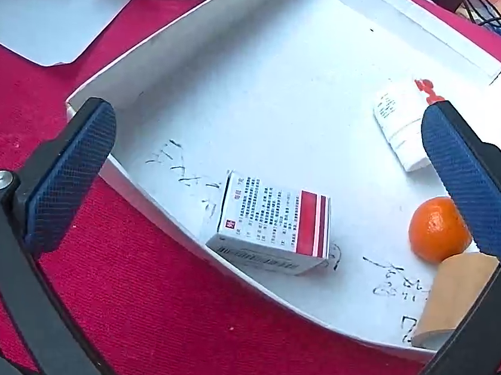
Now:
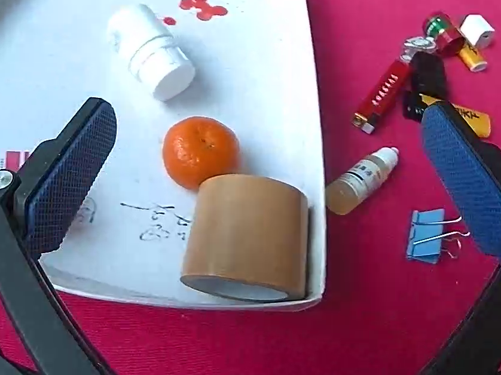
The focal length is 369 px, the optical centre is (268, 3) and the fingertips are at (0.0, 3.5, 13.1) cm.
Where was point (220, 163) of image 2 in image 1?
[461, 242]
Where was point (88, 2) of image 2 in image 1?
[330, 50]
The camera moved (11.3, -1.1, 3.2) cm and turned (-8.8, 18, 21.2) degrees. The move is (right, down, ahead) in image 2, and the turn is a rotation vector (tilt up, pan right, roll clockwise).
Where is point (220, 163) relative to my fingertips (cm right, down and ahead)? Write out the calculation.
In image 1: (461, 242)
Lens distortion: too large to triangulate
Depth by eye ≈ 16.7 cm
Right of the camera ≈ -2.3 cm
Down from the camera ≈ 7.9 cm
From the fingertips = (right, down, depth) - fingertips = (-2.3, 7.9, 16.7) - (0.0, 3.5, 13.1) = (-2.3, 4.4, 3.6) cm
Between the fingers? no
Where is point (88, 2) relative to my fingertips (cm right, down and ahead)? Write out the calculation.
In image 1: (330, 50)
Lens distortion: too large to triangulate
Depth by eye ≈ 27.9 cm
Right of the camera ≈ -14.9 cm
Down from the camera ≈ -0.1 cm
From the fingertips = (right, down, depth) - fingertips = (-14.9, -0.1, 27.9) - (0.0, 3.5, 13.1) = (-14.9, -3.6, 14.8) cm
Between the fingers? no
